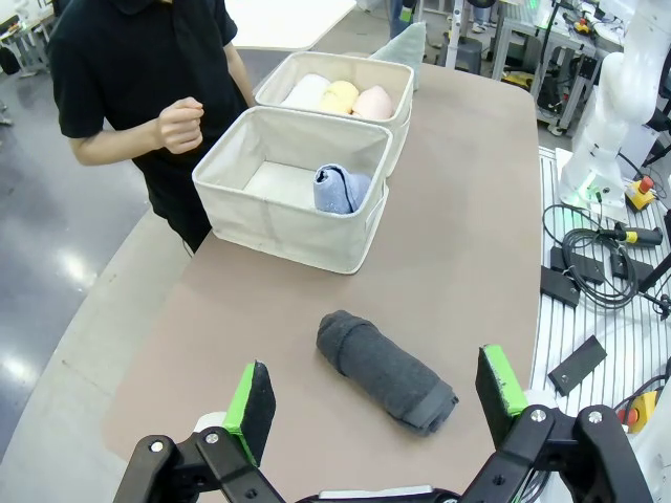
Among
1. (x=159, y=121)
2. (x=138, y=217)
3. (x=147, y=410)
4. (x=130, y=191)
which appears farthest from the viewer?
(x=130, y=191)

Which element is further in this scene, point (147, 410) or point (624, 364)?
point (624, 364)

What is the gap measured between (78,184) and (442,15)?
3.90 meters

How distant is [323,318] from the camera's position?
0.53 m

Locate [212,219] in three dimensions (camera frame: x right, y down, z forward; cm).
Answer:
(-20.5, -6.0, 61.9)

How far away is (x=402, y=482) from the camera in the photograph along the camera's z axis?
43.5cm

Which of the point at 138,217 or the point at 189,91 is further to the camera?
the point at 138,217

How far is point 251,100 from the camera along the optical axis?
0.91 meters

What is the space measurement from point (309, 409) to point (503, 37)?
90.35 inches

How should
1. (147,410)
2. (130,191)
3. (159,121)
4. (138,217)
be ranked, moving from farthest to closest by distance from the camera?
(130,191) → (138,217) → (159,121) → (147,410)

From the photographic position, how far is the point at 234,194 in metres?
0.54

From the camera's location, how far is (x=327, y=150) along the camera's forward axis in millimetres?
697

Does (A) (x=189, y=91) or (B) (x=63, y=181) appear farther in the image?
(B) (x=63, y=181)

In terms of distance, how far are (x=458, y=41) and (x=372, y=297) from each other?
2.41 m

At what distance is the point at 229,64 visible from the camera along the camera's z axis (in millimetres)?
803

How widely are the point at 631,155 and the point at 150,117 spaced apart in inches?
95.34

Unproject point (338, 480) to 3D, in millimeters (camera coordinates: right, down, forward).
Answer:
(6, 296, 440)

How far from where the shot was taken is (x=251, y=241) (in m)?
0.63

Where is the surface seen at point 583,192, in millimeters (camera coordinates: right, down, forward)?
(677, -171, 867)

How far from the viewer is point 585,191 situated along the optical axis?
0.86m

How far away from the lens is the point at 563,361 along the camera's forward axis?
0.65 m

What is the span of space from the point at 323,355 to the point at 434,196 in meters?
0.37

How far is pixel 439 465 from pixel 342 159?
1.792 feet
